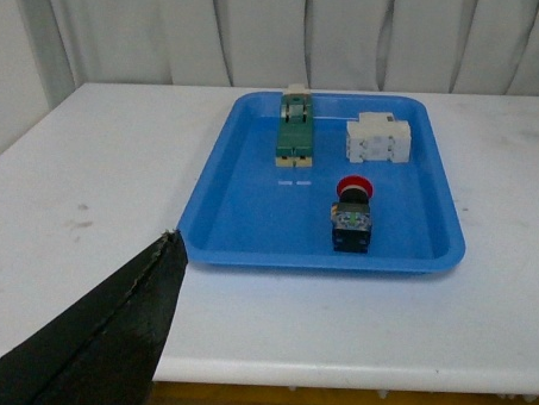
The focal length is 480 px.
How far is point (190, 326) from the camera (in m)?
0.382
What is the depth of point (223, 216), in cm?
49.8
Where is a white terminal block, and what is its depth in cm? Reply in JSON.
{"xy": [376, 137], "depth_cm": 57.7}
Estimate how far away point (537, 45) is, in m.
0.684
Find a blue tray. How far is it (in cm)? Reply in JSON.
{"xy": [254, 213], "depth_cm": 50.4}
